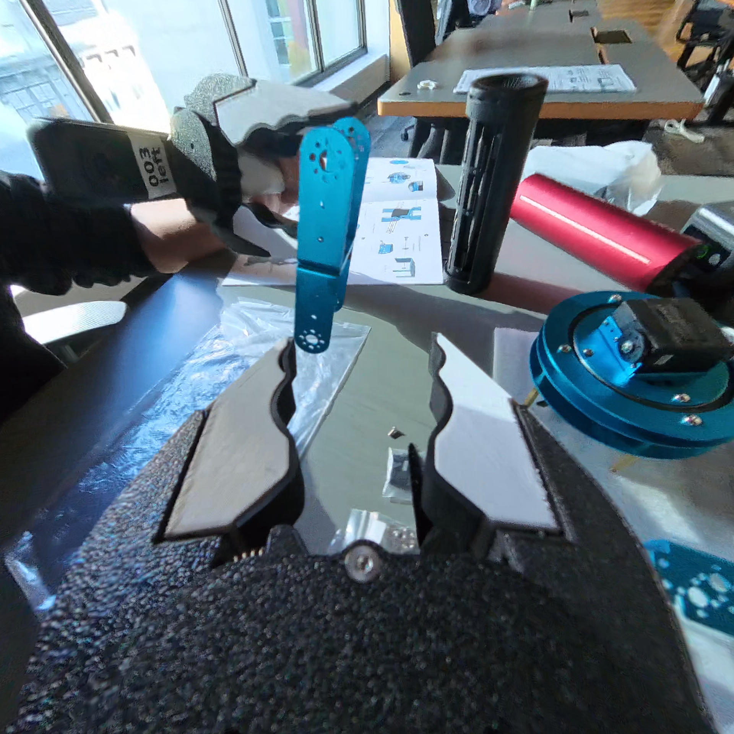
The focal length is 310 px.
Prompt: Find the real distance, not the image one, between the black cylinder at [496, 186] and the black servo at [673, 335]. Report lengths in cm. Return JSON.
Response: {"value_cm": 17.7}

Prompt: Is the black cylinder at [496, 186] set back farther from the camera than the open booklet at [397, 222]? Return JSON.
Response: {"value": false}

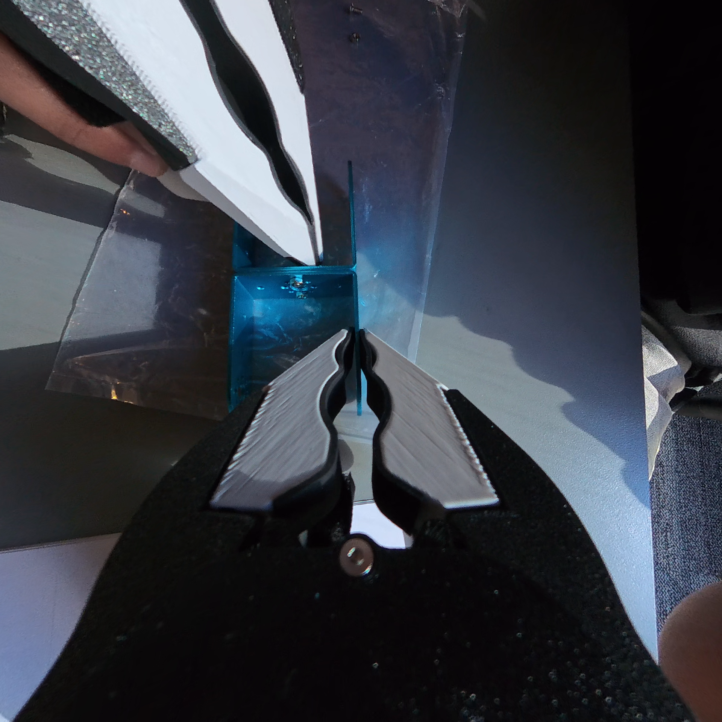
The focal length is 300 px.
Prompt: Find the real distance, not the image one, between the fastener at [298, 282] and point [456, 297]. Report lengths in cm. Return JSON.
Response: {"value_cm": 8.4}

Prompt: Is the fastener at [298, 282] set back farther from the camera than point [524, 264]? Return JSON.
Response: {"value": false}

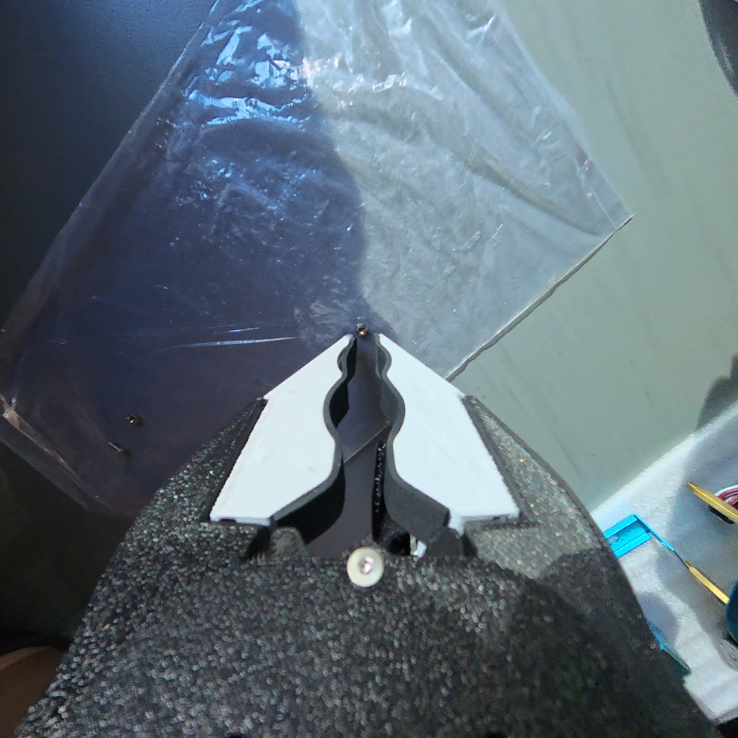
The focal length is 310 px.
Prompt: Find the real distance, not the image one, between the dark mat at [80, 80] and point [364, 507]. Report lengths in cm. Return JSON.
Response: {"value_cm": 24.4}

Prompt: Is point [364, 507] set back farther from the camera than point [683, 194]? Return JSON.
Response: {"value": true}

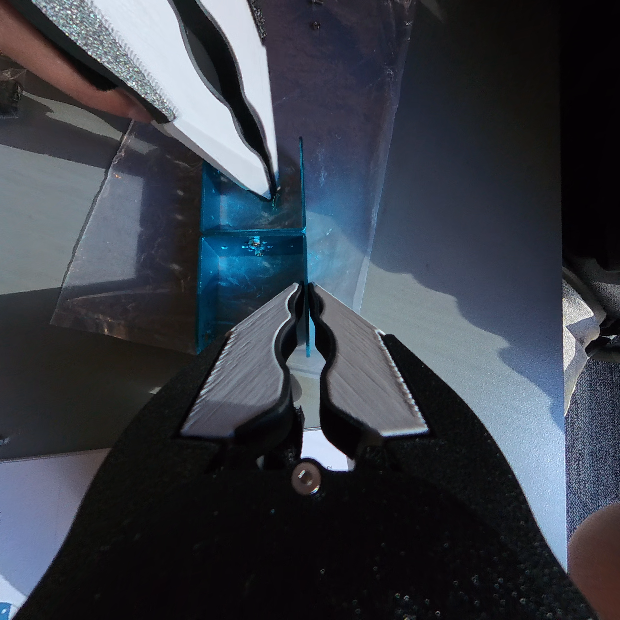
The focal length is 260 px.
Prompt: Find the real distance, not the image one, between the teal metal bracket at [251, 265] and point [273, 225]. Report lengths in cm. Return JSON.
Response: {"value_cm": 3.0}

